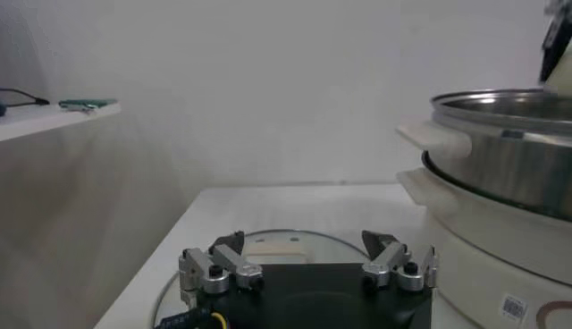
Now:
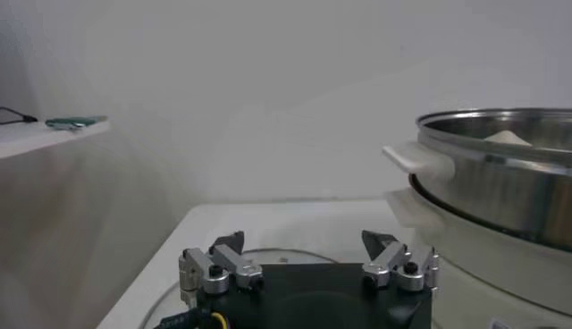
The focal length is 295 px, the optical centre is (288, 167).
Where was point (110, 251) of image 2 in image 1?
[121, 233]
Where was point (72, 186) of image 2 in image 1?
[84, 169]
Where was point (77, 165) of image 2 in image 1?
[88, 148]
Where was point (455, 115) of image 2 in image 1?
[469, 96]
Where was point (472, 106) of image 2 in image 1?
[486, 88]
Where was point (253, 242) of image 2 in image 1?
[261, 225]
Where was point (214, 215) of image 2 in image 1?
[223, 198]
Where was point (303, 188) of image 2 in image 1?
[312, 171]
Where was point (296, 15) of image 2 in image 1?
out of view
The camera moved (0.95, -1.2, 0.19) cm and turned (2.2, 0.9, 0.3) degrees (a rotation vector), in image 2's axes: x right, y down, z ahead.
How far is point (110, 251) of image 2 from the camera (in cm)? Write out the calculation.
In image 1: (121, 233)
Lens distortion: small
With the camera's turn undone = (121, 233) rotated by (-2.2, -0.9, -0.3) degrees = (114, 247)
Shift in x = 114 − 110 = 4 px, too small to triangulate
Depth ≈ 73.5 cm
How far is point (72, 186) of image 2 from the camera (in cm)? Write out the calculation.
In image 1: (84, 169)
Lens distortion: small
With the camera's turn undone = (84, 169) rotated by (-2.2, -0.9, -0.3) degrees = (77, 182)
Shift in x = 77 − 72 = 5 px, too small to triangulate
Depth ≈ 68.5 cm
